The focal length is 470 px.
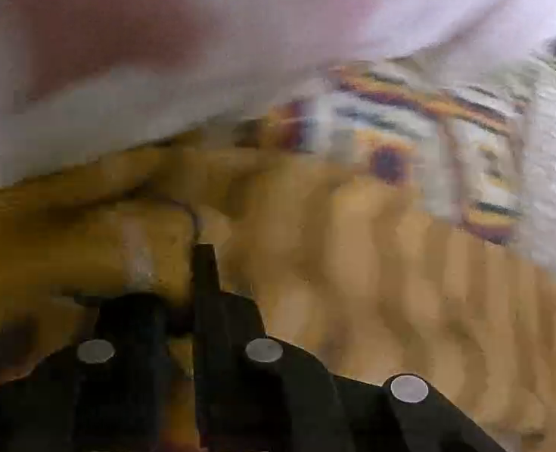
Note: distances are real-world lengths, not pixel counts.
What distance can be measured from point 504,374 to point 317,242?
0.130 metres

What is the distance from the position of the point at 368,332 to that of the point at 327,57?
0.343 feet

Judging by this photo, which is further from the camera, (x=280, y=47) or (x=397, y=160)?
(x=397, y=160)

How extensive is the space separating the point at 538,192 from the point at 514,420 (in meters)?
0.260

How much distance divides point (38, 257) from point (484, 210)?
1.012ft

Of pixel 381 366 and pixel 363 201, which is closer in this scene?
pixel 381 366

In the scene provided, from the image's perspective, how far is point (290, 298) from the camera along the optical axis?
0.170 meters

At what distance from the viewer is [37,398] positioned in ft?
0.213

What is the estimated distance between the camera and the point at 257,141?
0.225 metres

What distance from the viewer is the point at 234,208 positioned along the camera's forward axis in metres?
0.190

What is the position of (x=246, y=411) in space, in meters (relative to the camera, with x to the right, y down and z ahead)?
(-0.004, 0.033, 0.077)

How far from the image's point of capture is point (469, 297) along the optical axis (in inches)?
8.89

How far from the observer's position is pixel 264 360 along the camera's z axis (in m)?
0.083

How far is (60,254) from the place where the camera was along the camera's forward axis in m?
0.117

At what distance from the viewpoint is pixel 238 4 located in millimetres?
95

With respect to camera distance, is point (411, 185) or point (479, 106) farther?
point (479, 106)

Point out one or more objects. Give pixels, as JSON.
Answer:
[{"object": "yellow sleeve cuff", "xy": [48, 236]}]

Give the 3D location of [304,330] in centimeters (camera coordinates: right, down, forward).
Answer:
(1.0, 3.8, 16.6)
